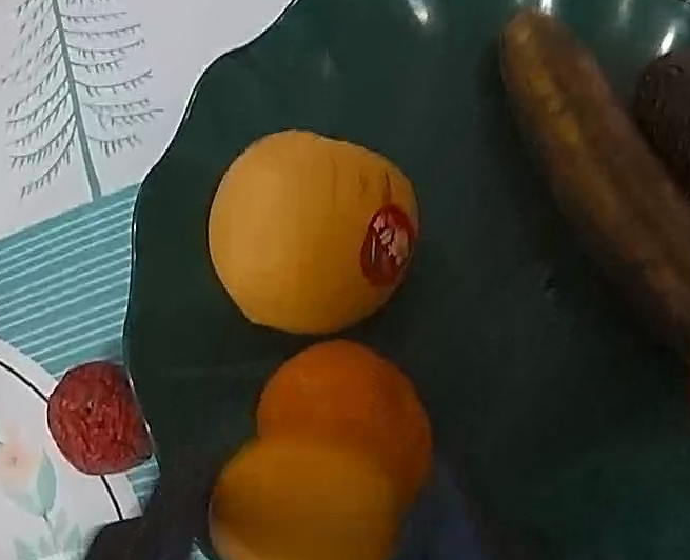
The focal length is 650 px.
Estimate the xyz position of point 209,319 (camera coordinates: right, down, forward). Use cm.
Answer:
(-3.8, 1.1, 17.9)

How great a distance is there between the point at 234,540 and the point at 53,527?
11.1cm

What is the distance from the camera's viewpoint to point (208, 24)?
0.773 feet

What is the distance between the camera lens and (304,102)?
20.4cm

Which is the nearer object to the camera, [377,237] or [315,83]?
[377,237]

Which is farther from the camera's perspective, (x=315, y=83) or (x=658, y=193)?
(x=315, y=83)

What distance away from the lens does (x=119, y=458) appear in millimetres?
169

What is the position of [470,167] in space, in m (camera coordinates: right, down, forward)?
(0.040, -0.036, 0.204)

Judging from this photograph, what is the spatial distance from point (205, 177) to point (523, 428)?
12.0cm

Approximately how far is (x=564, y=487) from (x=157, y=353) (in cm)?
12.2

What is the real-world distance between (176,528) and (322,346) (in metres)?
0.071

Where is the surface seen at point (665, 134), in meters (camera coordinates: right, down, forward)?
(0.095, -0.044, 0.172)

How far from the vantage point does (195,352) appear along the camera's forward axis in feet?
0.572

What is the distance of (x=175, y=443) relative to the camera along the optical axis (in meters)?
0.164

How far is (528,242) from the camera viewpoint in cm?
19.6

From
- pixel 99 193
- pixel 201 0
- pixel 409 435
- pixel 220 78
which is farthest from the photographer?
pixel 201 0

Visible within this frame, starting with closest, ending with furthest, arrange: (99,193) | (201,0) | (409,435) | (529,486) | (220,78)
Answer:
(409,435) → (529,486) → (220,78) → (99,193) → (201,0)

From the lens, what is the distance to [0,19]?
0.801 feet

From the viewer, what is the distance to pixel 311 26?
0.203 m

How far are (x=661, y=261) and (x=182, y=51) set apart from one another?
183mm

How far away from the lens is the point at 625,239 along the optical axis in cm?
16.4

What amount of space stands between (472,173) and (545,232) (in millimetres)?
30

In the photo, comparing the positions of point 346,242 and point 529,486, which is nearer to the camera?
point 346,242
